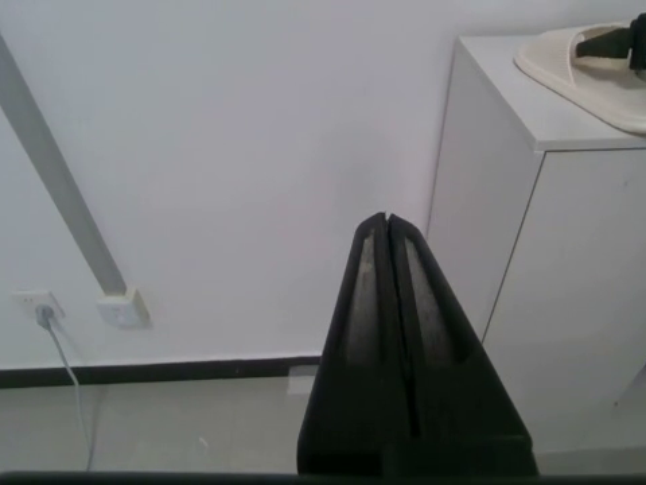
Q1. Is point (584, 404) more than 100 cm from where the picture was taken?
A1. No.

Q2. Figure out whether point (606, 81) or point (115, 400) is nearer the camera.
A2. point (606, 81)

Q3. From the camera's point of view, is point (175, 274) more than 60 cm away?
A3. Yes.

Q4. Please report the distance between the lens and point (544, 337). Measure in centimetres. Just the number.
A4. 52.3

